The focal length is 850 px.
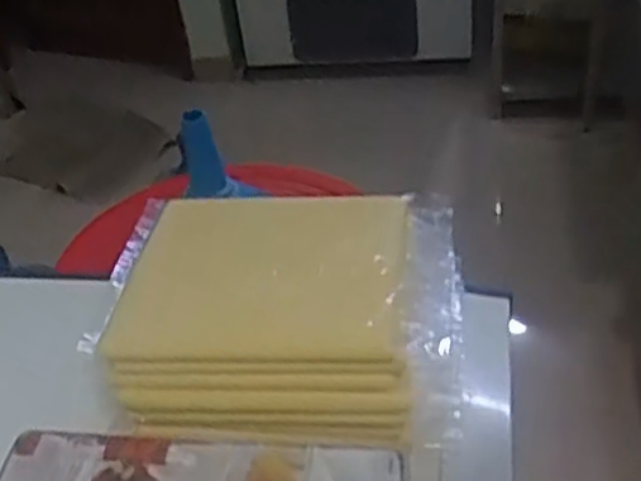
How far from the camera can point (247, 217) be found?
2.536 ft

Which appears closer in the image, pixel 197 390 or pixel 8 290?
pixel 197 390

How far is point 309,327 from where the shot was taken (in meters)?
0.663

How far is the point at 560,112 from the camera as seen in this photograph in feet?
9.039

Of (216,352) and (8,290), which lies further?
(8,290)

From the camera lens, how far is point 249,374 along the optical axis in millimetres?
662

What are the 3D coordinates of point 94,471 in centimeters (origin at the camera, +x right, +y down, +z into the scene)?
(-16.5, 16.8, 61.9)

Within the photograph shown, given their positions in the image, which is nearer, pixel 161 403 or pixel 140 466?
pixel 140 466

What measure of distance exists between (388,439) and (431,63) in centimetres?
237.0

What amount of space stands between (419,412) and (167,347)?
20.1 centimetres

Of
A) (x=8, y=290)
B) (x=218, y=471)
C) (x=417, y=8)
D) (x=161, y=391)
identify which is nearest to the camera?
(x=218, y=471)

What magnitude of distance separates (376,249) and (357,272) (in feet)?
0.087

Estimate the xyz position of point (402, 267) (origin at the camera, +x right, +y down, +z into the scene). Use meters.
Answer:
(0.073, 0.024, 0.758)

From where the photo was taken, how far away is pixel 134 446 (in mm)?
629

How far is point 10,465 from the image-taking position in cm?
62.5

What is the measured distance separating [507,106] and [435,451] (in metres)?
2.258

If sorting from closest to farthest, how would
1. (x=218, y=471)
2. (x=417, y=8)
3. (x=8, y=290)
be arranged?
1. (x=218, y=471)
2. (x=8, y=290)
3. (x=417, y=8)

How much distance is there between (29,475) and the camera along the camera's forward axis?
619 millimetres

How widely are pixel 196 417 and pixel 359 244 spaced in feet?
0.673

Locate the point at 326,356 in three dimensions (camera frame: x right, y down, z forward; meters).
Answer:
(0.005, 0.087, 0.641)

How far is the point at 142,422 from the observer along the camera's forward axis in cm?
70.3

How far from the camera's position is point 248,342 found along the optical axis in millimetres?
657

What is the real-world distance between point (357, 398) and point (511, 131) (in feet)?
7.744
